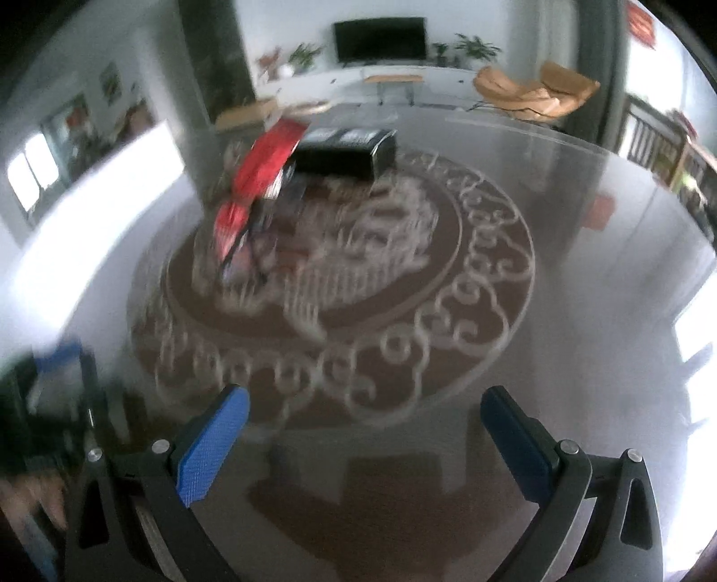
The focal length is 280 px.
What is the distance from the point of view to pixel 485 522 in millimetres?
81

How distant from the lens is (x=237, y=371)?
133mm

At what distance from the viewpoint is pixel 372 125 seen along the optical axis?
0.325 m

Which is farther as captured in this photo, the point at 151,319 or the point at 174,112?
the point at 174,112

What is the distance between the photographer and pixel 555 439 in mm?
95

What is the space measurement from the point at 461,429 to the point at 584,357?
8.4 centimetres

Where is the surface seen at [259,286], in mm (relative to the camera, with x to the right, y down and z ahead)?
(-63, -14, 164)

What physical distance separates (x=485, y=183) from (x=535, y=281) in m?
0.115

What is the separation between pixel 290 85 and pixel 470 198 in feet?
9.715

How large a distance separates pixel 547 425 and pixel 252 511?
0.458 feet

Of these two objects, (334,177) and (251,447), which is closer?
(251,447)

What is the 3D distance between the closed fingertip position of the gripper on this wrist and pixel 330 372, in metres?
0.017

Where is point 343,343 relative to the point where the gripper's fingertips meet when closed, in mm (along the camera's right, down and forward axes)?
(-10, -20, 7)

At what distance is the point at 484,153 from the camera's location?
0.253 meters

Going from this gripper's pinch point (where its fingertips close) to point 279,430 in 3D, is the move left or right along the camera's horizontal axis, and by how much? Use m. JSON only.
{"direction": "left", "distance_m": 0.038}

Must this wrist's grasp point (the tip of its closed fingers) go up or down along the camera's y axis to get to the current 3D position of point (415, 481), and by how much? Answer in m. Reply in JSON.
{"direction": "down", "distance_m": 0.034}

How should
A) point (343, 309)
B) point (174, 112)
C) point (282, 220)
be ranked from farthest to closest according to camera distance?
point (174, 112), point (282, 220), point (343, 309)

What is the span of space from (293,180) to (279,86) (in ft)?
9.577

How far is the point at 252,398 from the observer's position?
124 mm

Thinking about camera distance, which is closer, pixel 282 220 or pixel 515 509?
pixel 515 509

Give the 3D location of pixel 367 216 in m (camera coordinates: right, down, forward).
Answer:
(0.004, -0.067, 0.193)

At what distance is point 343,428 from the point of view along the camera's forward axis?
11.3 cm

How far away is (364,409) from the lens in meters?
0.117

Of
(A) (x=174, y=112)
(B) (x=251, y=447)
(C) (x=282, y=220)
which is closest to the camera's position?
(B) (x=251, y=447)

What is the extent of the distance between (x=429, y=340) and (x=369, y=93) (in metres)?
2.825

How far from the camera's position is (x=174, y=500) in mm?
42

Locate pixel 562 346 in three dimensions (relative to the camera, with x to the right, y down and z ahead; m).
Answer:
(0.108, 0.020, 0.121)
